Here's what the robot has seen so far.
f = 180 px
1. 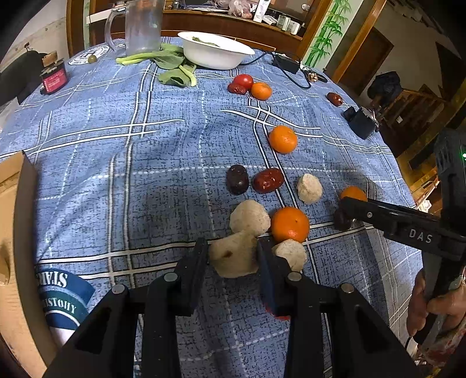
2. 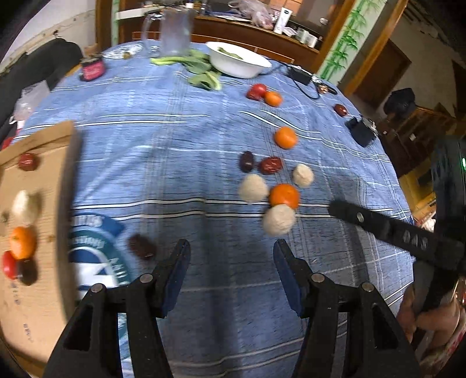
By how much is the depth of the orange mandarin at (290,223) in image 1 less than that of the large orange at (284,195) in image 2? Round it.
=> 5 cm
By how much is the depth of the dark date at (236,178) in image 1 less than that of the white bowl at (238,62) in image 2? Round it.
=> 13 cm
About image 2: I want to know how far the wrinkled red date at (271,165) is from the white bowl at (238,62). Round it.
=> approximately 24 cm
